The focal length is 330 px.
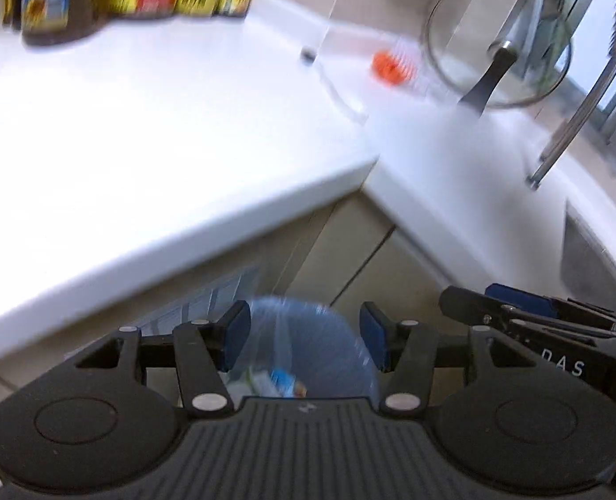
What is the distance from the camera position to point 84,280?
141 mm

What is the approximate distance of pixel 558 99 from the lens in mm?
582

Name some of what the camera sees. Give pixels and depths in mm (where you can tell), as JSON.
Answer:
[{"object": "sink", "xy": [588, 257]}, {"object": "blue bag", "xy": [315, 337], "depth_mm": 475}, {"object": "glass pot lid", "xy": [496, 50]}, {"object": "white corner counter", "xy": [138, 124], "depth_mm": 216}, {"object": "small dark cap", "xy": [309, 54], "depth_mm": 403}]

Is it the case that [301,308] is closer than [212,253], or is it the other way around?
[212,253]

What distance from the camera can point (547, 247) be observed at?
339mm

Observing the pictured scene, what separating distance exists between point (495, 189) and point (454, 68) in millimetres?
499

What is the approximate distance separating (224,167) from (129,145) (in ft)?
0.240

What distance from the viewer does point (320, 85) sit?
0.367 m

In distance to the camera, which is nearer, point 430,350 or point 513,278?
point 430,350

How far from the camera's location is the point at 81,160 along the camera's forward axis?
177 millimetres

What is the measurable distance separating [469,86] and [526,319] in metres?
0.732

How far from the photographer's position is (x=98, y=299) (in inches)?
6.31

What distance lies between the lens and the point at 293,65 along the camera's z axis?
38.3 cm

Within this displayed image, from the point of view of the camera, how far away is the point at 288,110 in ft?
0.977

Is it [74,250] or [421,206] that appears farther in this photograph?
[421,206]

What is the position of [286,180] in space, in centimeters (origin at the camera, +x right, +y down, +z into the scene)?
(-1.5, -5.0, 23.3)

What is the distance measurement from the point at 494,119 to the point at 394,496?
0.787 metres

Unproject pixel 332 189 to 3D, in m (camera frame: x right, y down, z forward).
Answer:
(0.020, -0.051, 0.275)
